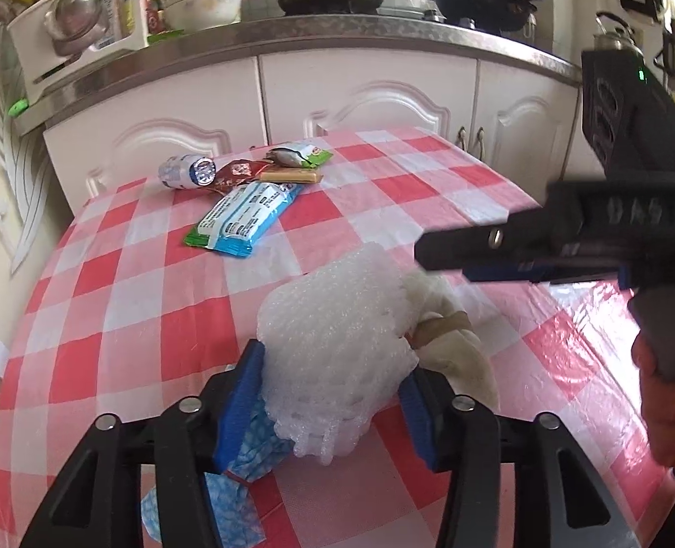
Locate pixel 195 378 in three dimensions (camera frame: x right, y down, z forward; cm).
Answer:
(-8.4, 6.2, 15.8)

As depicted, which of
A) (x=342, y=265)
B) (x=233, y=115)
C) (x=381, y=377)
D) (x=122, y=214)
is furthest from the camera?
(x=233, y=115)

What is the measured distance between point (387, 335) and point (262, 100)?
442 mm

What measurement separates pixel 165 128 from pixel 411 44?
0.43 meters

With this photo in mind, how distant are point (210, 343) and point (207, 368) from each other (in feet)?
0.06

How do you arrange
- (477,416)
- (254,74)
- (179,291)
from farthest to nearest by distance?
1. (254,74)
2. (179,291)
3. (477,416)

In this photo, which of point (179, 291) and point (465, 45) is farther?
point (465, 45)

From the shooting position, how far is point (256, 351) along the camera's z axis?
10.8 cm

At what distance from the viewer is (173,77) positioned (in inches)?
13.05

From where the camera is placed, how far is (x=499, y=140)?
57.1cm

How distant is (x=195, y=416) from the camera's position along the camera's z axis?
6.9 cm

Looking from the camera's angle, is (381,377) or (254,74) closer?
(381,377)

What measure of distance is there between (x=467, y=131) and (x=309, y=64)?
35.0cm

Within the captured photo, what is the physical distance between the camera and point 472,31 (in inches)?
14.61

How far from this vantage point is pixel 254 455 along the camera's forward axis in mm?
110

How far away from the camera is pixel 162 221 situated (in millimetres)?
283

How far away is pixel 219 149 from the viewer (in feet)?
1.43

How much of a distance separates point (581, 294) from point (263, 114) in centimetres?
48.1

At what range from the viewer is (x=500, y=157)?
60.4 cm

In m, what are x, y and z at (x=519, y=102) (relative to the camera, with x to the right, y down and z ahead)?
(0.419, -0.389, 0.513)

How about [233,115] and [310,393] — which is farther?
[233,115]

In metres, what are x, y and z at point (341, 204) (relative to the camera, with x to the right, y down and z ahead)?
(0.004, -0.067, 0.286)

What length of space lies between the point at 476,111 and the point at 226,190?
52.1 centimetres
